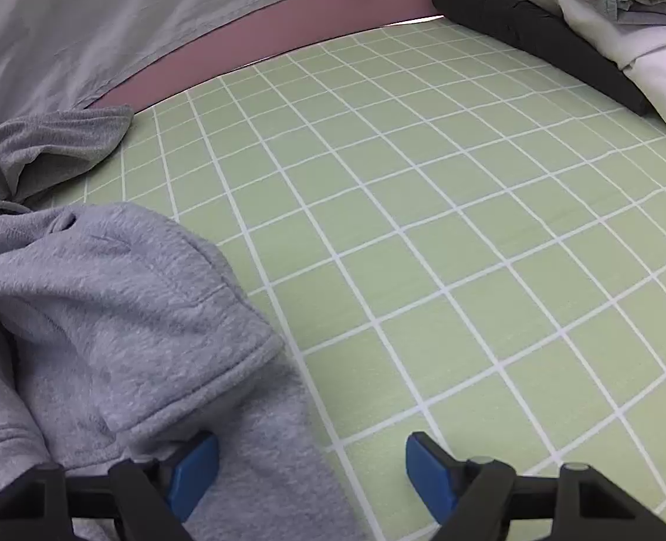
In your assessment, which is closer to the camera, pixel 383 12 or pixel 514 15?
pixel 514 15

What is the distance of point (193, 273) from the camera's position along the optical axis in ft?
0.437

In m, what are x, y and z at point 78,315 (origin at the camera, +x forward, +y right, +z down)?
(0.137, -0.090, 0.013)

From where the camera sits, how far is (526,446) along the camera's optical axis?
0.498 feet

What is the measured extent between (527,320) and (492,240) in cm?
5.2

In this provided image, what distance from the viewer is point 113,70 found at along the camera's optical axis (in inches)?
15.46

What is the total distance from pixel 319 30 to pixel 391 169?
0.918ft

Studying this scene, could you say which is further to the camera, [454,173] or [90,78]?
[90,78]

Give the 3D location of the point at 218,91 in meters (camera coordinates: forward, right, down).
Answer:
(0.406, -0.111, -0.182)

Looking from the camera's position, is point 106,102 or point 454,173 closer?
point 454,173

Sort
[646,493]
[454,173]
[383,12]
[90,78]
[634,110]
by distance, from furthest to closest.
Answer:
[383,12], [90,78], [634,110], [454,173], [646,493]

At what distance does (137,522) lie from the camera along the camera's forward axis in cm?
5.9

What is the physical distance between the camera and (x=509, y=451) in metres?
0.152

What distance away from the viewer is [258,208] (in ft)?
0.886

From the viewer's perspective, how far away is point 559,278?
20.2cm

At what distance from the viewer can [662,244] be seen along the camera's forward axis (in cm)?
20.7

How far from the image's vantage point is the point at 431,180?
26.3 centimetres

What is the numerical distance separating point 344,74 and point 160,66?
0.199 meters

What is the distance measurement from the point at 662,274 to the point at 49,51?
552mm

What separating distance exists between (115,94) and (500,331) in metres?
0.436

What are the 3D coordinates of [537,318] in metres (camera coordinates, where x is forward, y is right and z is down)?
(0.189, 0.096, 0.020)

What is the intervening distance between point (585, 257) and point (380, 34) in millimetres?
363

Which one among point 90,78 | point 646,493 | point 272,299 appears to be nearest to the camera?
point 646,493
